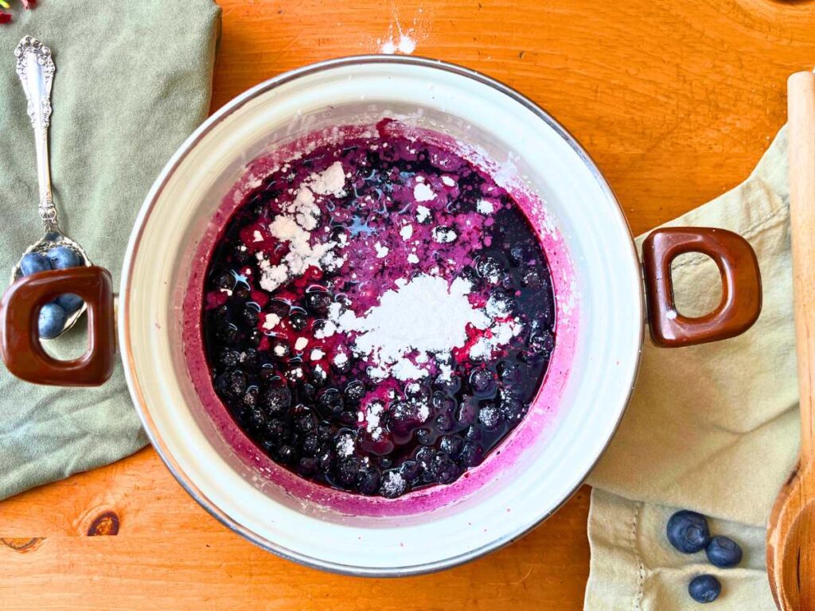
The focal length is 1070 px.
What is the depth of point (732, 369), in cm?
48.5
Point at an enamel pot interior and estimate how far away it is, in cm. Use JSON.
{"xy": [563, 391], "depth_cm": 47.3}
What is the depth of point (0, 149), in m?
0.478
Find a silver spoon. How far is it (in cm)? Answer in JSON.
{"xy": [40, 119], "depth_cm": 47.8}
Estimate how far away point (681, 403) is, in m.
0.484
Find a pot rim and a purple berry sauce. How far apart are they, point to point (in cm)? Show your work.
Pot rim: pixel (126, 307), depth ≈ 43.0 cm
Purple berry sauce: pixel (377, 316), depth ≈ 46.6 cm
Difference in the image plane ≈ 10.0 cm
Depth difference = 46.6 − 43.0 = 3.6 cm
Total distance = √(difference in the image plane² + depth difference²) = √(10.0² + 3.6²) = 10.6 cm
